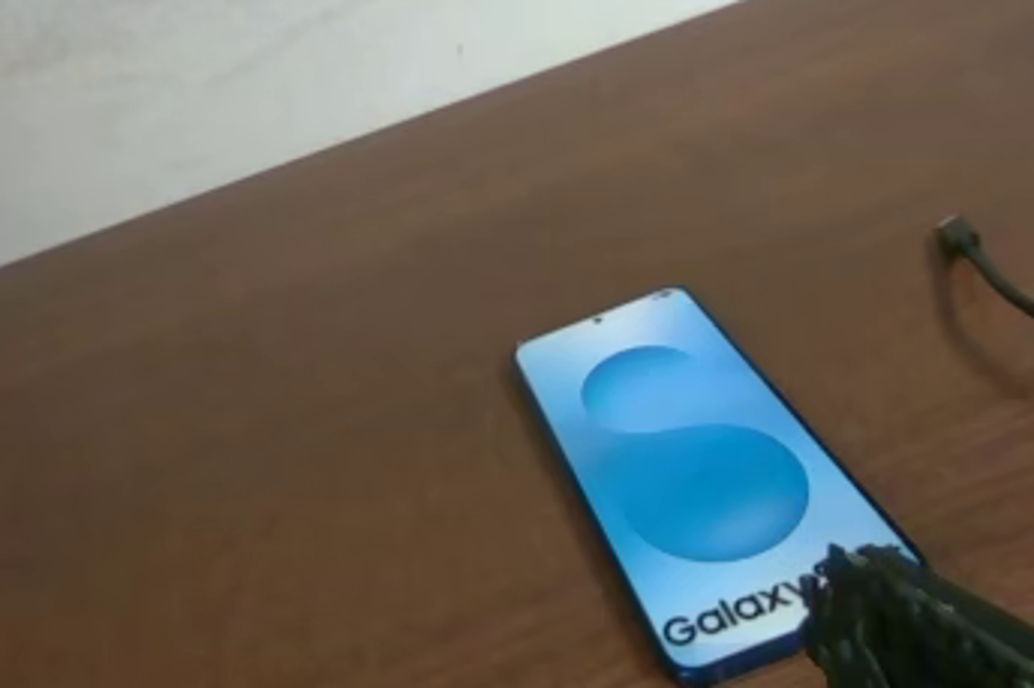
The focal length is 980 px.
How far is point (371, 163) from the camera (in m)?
0.595
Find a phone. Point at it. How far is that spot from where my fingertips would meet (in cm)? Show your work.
Where the fingertips would meet: at (376, 591), depth ~ 9.5 cm
Phone: at (722, 497), depth ~ 29.9 cm
Ahead = object depth - fingertip depth = 29.9 - 9.5 = 20.4 cm
Right of the fingertips ~ 10.4 cm
Down from the fingertips ~ 4.3 cm
Straight-line distance = sqrt(ahead**2 + right**2 + down**2) = sqrt(20.4**2 + 10.4**2 + 4.3**2) = 23.3 cm
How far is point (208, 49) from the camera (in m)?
0.590
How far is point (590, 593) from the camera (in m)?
0.293
